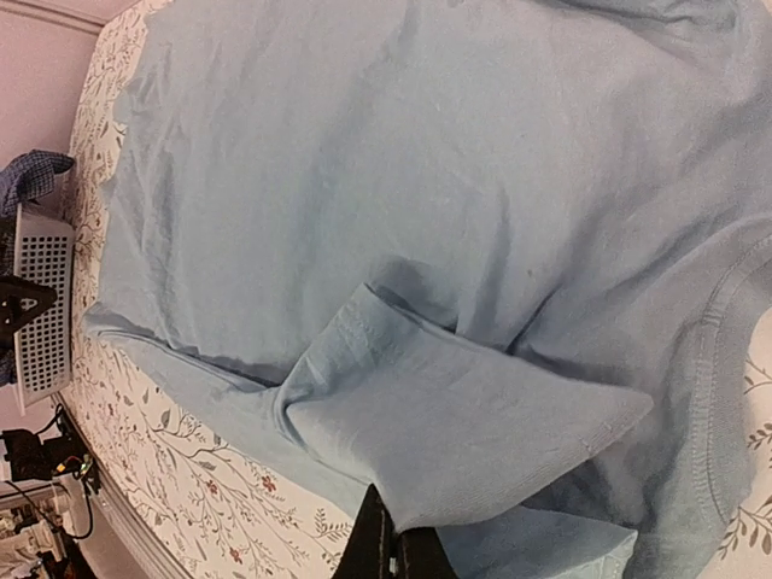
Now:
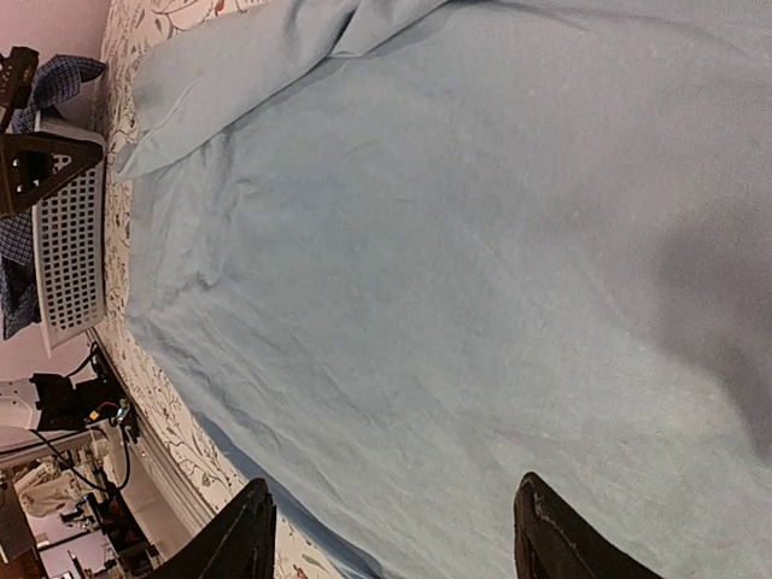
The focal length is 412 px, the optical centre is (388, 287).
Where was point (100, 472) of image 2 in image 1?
[59, 530]
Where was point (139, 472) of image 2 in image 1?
[100, 521]
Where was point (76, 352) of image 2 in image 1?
[44, 413]
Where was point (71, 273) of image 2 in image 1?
[44, 343]
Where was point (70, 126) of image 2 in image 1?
[44, 215]
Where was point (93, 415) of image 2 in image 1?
[60, 467]
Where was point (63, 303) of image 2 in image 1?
[36, 368]
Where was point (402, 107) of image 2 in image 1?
[271, 256]
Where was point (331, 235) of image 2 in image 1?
[235, 335]
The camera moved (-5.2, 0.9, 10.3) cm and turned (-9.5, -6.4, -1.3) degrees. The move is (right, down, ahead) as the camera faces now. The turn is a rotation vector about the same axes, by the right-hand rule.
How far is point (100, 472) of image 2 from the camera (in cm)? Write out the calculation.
In image 1: (59, 530)
Lens distortion: too large to triangulate
Depth ≈ 111.0 cm
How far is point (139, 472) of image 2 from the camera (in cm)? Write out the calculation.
In image 1: (100, 521)
Lens distortion: too large to triangulate
Depth ≈ 57.9 cm
